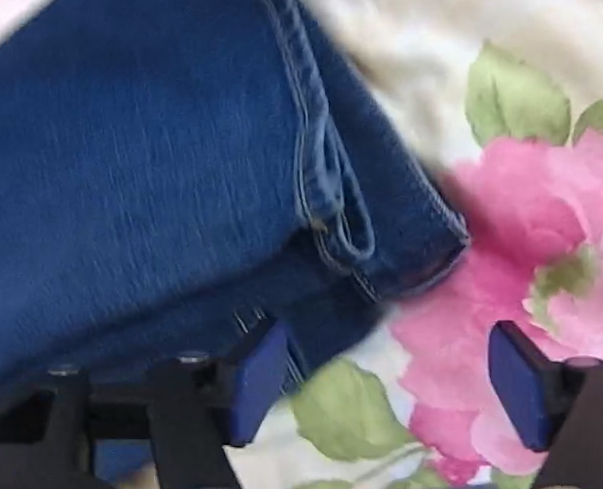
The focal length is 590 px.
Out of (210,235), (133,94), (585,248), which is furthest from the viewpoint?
(133,94)

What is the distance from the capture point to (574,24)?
198 millimetres

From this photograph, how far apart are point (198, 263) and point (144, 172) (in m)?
0.049

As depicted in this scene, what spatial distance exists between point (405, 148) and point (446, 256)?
4.1 centimetres

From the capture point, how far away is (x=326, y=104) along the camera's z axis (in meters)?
0.215

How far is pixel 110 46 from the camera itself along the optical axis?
0.829 feet

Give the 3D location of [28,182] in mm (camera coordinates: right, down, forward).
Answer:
(-133, -27, 267)

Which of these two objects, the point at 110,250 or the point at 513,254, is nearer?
the point at 513,254

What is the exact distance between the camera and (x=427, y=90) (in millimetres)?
223

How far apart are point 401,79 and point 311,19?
46 mm

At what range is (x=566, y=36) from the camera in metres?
0.199

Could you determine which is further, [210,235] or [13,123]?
[13,123]

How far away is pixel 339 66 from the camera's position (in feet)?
0.724

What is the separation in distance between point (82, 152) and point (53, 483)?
0.720ft

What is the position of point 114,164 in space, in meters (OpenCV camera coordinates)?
(-0.083, -0.033, 0.250)

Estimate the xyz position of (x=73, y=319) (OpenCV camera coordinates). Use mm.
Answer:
(-98, 33, 241)

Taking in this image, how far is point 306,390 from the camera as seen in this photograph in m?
0.215

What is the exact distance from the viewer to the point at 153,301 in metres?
0.230

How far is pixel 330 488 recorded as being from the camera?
201mm

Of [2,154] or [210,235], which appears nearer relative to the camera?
[210,235]

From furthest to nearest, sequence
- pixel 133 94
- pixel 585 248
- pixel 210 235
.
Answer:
pixel 133 94 → pixel 210 235 → pixel 585 248

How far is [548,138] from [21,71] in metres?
0.253

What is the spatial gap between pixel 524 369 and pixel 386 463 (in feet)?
0.376
